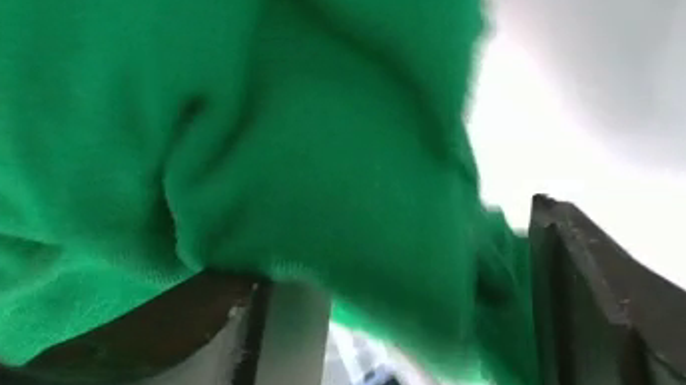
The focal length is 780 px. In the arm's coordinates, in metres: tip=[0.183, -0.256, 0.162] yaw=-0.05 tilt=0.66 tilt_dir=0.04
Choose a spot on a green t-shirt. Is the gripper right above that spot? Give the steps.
Green t-shirt: pixel (150, 20)
Spot straight below the gripper: (437, 209)
Offset right in the picture ≈ -0.032 m
Offset up in the picture ≈ 0.040 m
Picture right, in the arm's axes = (cos(yaw), sin(yaw)) = (cos(-0.05), sin(-0.05)) = (0.999, -0.050)
Picture up, in the arm's axes = (-sin(yaw), cos(yaw)) = (0.050, 0.999)
Move = offset right × picture right + offset up × picture up = -0.032 × (0.999, -0.050) + 0.040 × (0.050, 0.999) = (-0.030, 0.042) m
Target = tip + move = (0.183, -0.256) + (-0.030, 0.042) = (0.153, -0.214) m
Distance to move = √((-0.030)² + 0.042²) = 0.052 m
Lined up (within 0.02 m)? 0.052 ≥ 0.02, so no
